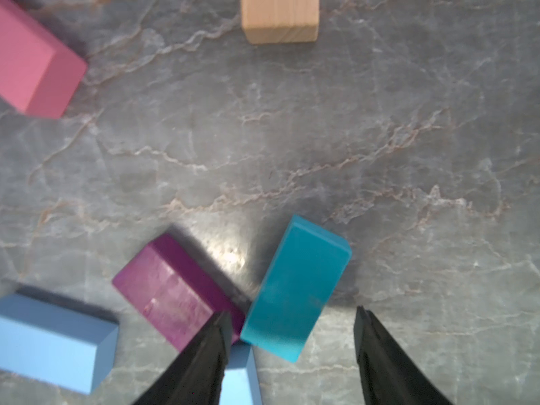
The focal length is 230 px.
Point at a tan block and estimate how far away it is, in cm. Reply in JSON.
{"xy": [276, 21], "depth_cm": 8.5}
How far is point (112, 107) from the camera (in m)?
0.10
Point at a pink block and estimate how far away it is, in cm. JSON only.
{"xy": [33, 76], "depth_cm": 8.9}
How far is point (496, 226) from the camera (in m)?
0.11
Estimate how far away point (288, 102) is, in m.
0.10
